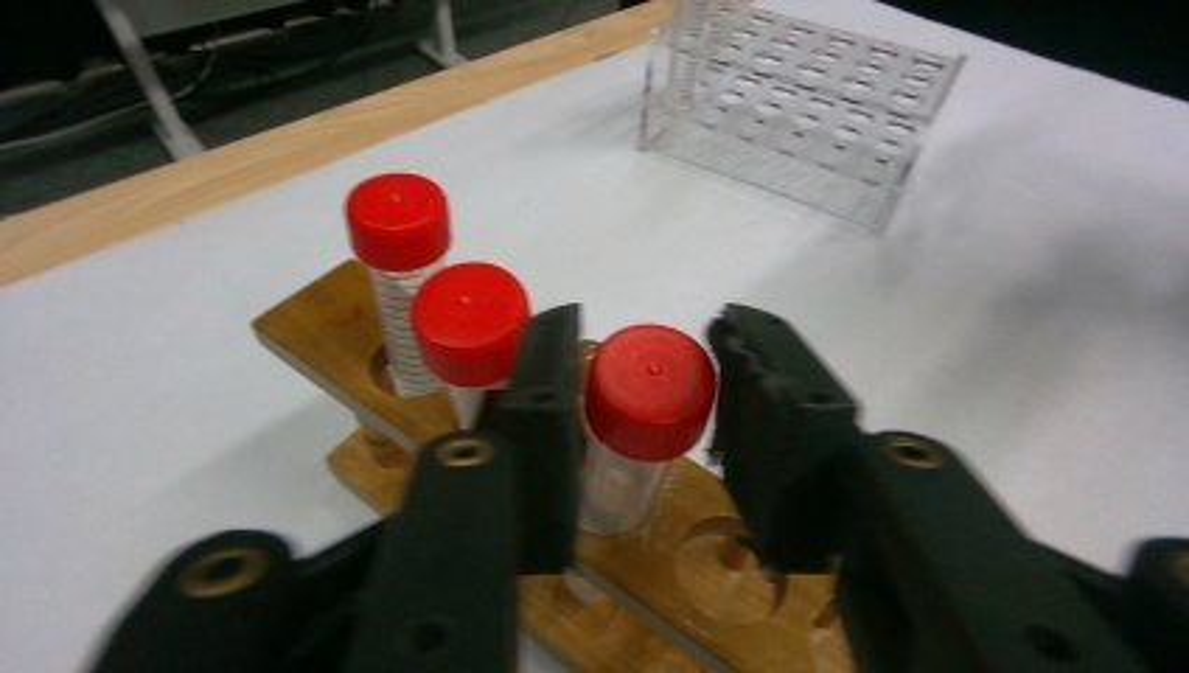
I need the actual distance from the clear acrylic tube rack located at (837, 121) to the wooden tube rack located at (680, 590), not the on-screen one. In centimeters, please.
27

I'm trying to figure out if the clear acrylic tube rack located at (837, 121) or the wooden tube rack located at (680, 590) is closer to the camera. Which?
wooden tube rack

